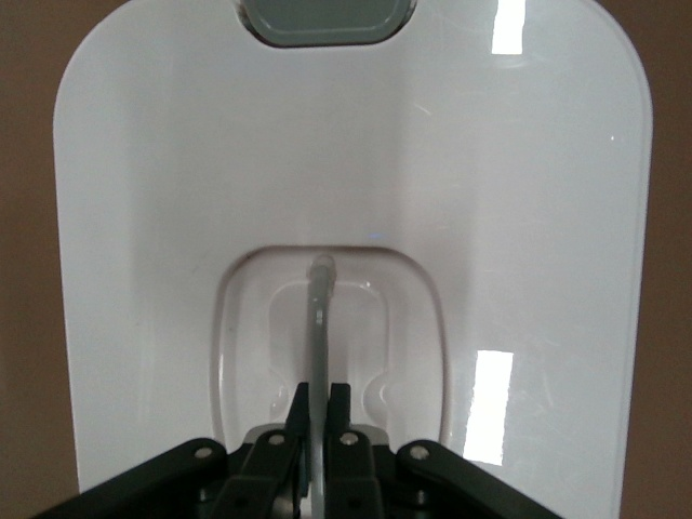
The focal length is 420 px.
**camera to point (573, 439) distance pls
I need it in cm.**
15.8 cm

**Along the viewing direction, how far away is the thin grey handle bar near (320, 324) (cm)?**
15.3 cm

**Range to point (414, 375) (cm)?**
16.2 cm

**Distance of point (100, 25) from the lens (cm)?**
15.6 cm

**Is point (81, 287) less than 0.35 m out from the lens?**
yes

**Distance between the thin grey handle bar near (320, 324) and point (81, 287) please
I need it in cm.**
10.3 cm

